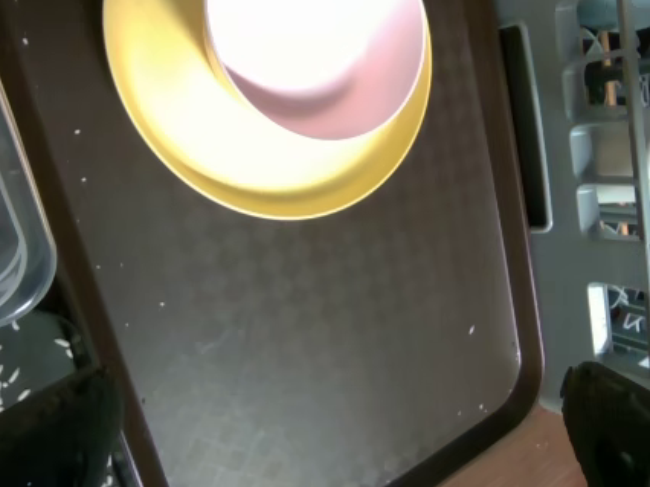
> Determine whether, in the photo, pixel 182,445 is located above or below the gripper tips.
In the photo, pixel 182,445 is below the gripper tips.
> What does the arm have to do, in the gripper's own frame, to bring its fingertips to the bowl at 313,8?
Measured from the fingertips in the gripper's frame, the bowl at 313,8 lies 0.015 m left, 0.054 m up and 0.235 m forward.
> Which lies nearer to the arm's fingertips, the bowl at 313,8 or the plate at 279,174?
The plate is the closer one.
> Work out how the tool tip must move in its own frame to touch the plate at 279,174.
It's 0.034 m left, 0.032 m down and 0.194 m forward in the gripper's frame.
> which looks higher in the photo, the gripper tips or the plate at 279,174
The plate at 279,174 is higher in the photo.
